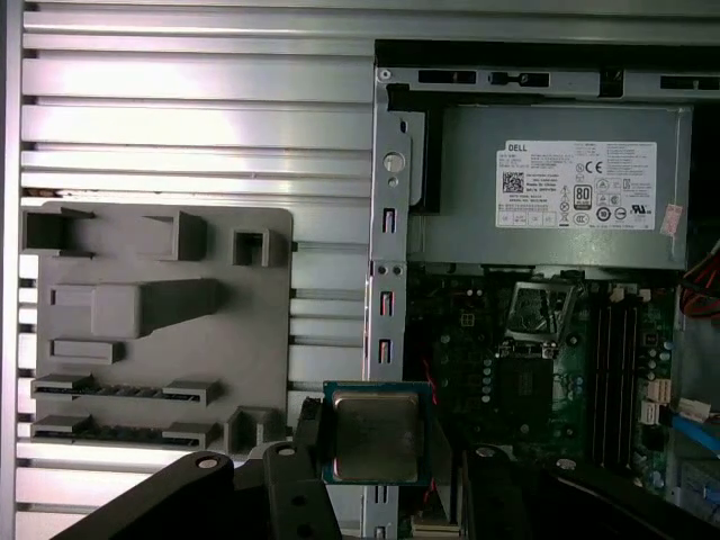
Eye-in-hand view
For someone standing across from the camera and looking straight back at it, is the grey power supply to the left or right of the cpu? left
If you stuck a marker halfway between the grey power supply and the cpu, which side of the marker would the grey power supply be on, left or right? right
